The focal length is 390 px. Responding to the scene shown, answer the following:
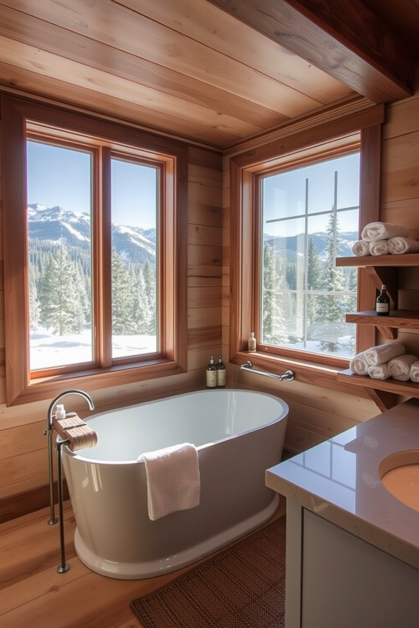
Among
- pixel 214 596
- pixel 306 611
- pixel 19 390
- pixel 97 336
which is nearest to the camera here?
pixel 306 611

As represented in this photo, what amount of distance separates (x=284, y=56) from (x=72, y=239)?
1.53 metres

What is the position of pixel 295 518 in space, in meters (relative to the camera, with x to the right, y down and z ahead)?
(0.22, 0.54, 1.02)

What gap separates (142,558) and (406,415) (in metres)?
1.31

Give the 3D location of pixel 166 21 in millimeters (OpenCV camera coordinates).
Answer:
(-164, -1119, 1492)

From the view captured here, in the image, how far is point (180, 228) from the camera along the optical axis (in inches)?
109

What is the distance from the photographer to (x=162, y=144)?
103 inches

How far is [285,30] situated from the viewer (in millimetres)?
1331

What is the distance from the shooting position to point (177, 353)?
2.81 m

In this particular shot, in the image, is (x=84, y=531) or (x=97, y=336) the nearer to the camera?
(x=84, y=531)

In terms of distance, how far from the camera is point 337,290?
2.37 m

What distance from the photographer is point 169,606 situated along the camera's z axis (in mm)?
1586

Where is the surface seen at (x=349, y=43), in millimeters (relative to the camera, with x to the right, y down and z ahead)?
(514, -992, 1431)

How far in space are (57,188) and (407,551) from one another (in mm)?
2394

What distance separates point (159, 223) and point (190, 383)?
1.19 metres

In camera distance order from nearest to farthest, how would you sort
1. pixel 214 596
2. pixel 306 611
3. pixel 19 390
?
1. pixel 306 611
2. pixel 214 596
3. pixel 19 390

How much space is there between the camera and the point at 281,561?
1.85 m

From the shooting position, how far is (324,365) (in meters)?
2.43

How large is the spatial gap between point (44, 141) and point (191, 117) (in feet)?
2.91

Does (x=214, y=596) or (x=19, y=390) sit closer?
(x=214, y=596)

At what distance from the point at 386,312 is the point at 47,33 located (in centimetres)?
184

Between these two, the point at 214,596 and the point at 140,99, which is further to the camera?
the point at 140,99

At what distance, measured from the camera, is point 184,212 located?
277 centimetres
